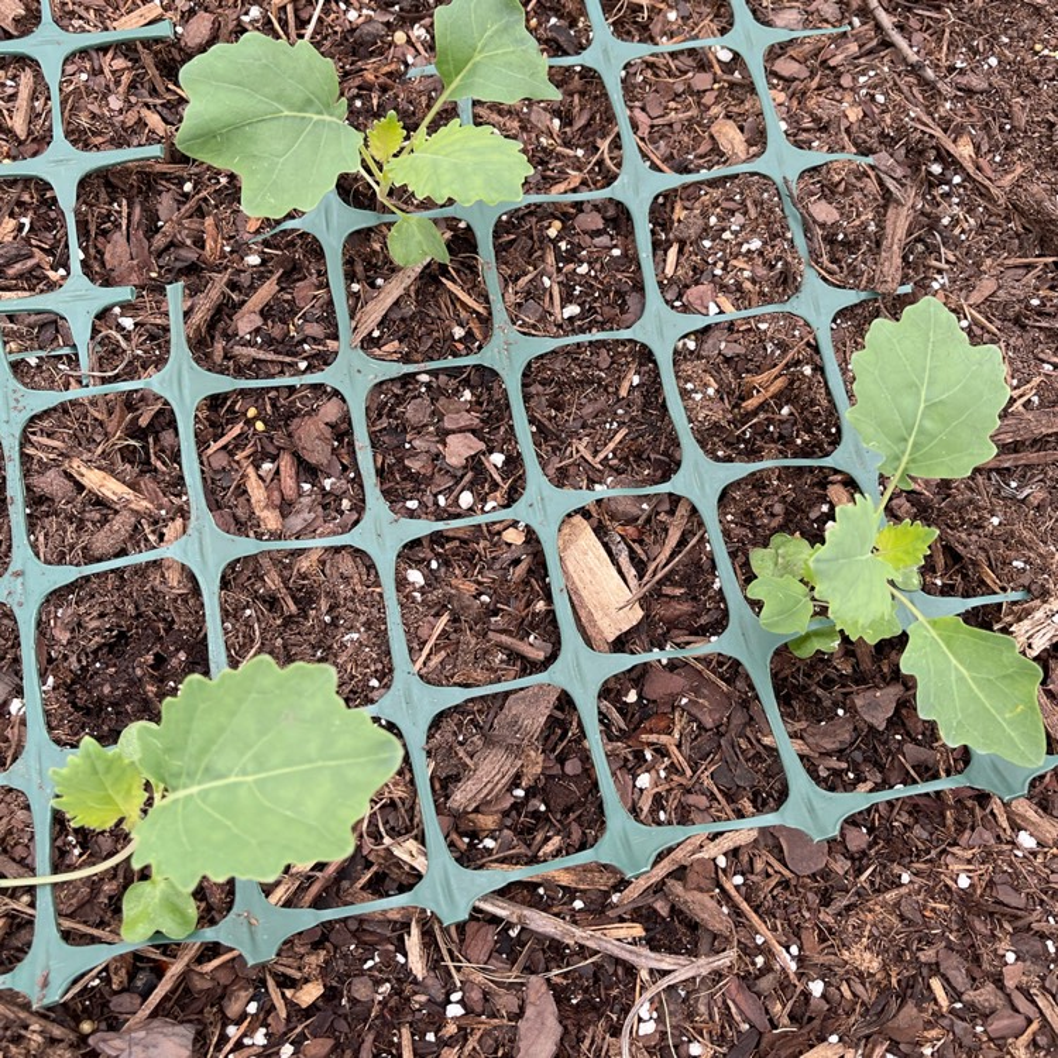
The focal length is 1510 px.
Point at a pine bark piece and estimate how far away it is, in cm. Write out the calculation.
Position in the image: (505, 746)
Edge pixels: (457, 814), (549, 684)
Span in the image = sqrt((549 - 457)**2 + (814 - 684)**2) = 159 px
Physical span ~ 5.1 cm
Distance from the camera = focal length * physical span / span in the image = 1510 * 5.1 / 159 = 48.4 cm
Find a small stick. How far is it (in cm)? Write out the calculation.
Position in the image: (584, 935)
Edge pixels: (474, 902), (728, 961)
Span in the image = sqrt((728 - 474)**2 + (961 - 902)**2) = 261 px
Physical span ~ 8.2 cm
Distance from the camera = focal length * physical span / span in the image = 1510 * 8.2 / 261 = 47.4 cm
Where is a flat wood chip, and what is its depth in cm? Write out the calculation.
Position in the image: (596, 584)
Edge pixels: (567, 518), (617, 636)
Span in the image = sqrt((617 - 567)**2 + (636 - 518)**2) = 128 px
Physical span ~ 4.3 cm
Distance from the camera = focal length * physical span / span in the image = 1510 * 4.3 / 128 = 50.7 cm
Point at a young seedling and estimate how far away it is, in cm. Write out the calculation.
Position in the image: (886, 560)
Edge pixels: (895, 323), (950, 742)
Span in the image = sqrt((950 - 895)**2 + (742 - 323)**2) = 423 px
Physical span ~ 13.2 cm
Distance from the camera = focal length * physical span / span in the image = 1510 * 13.2 / 423 = 47.1 cm
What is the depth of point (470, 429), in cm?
51.1
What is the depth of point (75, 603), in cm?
48.9
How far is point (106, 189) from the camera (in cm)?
51.6
